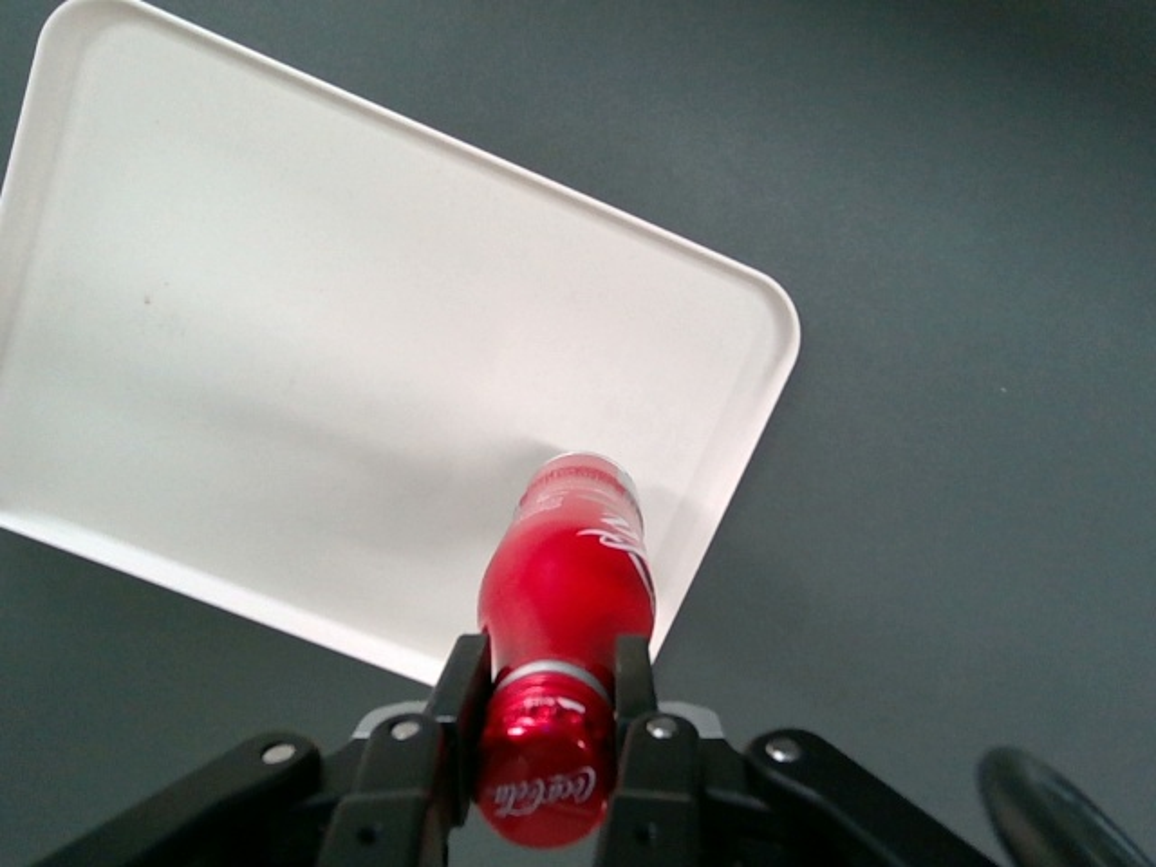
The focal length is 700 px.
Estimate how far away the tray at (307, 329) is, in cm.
35.7
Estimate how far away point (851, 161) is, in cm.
33.4
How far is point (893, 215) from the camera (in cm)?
33.9
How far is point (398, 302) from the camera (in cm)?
33.9
